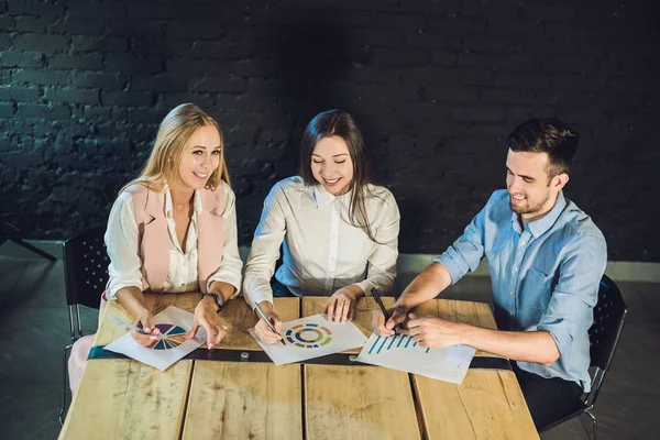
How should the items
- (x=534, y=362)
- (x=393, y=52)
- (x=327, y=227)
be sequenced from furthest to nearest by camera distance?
(x=393, y=52)
(x=327, y=227)
(x=534, y=362)

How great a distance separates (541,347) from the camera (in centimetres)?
206

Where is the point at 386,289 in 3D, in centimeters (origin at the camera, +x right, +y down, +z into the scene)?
(22, 27, 262)

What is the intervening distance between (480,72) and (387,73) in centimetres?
48

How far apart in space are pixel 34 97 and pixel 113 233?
5.60 ft

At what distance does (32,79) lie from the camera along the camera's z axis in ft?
12.0

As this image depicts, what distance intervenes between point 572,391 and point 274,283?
1.24 m

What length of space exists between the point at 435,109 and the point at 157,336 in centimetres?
218

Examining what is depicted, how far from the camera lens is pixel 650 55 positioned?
3570mm

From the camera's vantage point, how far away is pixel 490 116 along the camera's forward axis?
3.70m

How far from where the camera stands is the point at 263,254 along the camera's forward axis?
2598 mm

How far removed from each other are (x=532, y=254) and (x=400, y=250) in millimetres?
1733

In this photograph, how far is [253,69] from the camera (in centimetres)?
361

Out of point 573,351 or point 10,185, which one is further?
point 10,185

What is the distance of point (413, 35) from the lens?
139 inches

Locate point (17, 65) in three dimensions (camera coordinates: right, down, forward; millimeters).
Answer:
(-1643, -811, 3617)

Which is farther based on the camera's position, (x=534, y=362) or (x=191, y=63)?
(x=191, y=63)

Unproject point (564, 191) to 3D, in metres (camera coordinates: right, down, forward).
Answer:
(1.32, -0.16, 3.88)

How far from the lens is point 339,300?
2238mm

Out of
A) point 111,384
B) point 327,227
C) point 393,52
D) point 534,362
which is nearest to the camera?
point 111,384

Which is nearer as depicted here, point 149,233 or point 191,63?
point 149,233

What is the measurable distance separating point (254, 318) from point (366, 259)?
0.71 meters

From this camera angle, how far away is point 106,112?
3.71 meters
